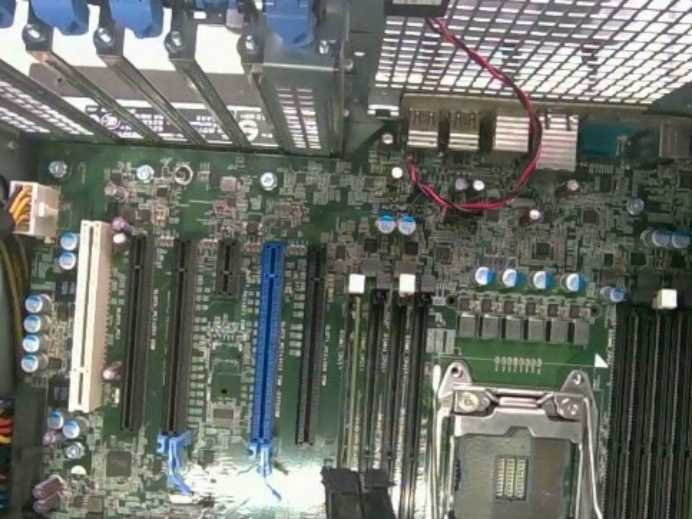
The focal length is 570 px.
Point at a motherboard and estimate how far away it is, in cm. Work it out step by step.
Pixel: (270, 334)
Edges: (33, 371), (613, 366)
Size in pixels = sqrt((613 - 33)^2 + (371 - 366)^2) = 580 px
Physical size: about 27.1 cm
Distance = focal length * physical size / size in pixels = 570 * 27.1 / 580 = 26.6 cm
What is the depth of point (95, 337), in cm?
25.4
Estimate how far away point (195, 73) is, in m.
0.169
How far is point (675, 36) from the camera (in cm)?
16.4
